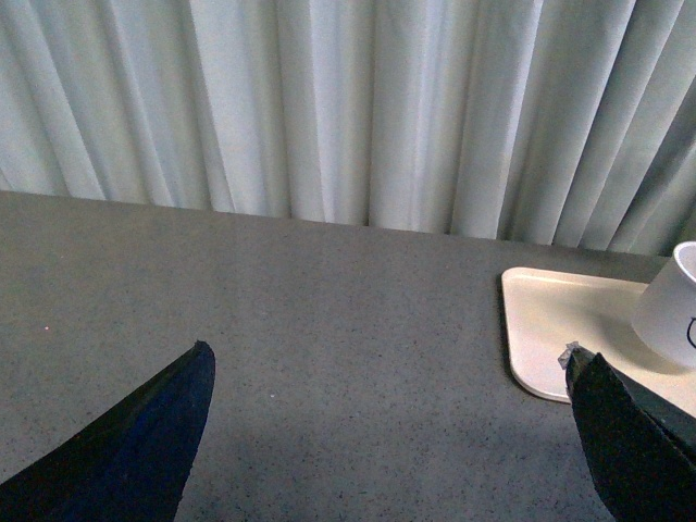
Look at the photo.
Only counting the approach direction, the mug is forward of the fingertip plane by 23.8 cm.
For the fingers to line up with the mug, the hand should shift 28.1 cm right.
